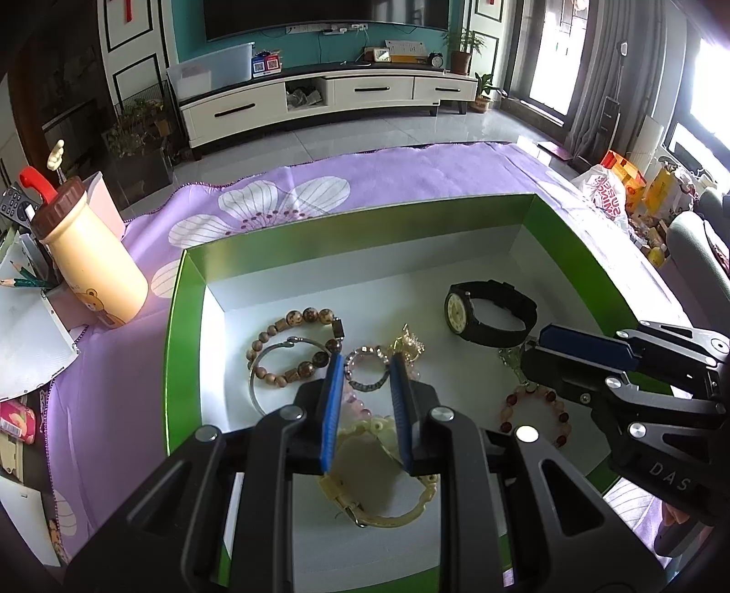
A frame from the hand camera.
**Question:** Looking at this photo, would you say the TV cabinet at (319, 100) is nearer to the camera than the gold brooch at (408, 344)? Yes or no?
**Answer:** no

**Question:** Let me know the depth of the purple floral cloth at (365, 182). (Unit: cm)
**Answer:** 32.5 cm

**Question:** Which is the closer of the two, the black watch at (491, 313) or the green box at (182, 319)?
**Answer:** the green box

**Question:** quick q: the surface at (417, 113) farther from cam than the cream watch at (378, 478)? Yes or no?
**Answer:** yes

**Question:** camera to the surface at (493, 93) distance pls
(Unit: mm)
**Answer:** 1928 mm

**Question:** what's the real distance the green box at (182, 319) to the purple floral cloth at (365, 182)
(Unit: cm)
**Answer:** 26.4 cm

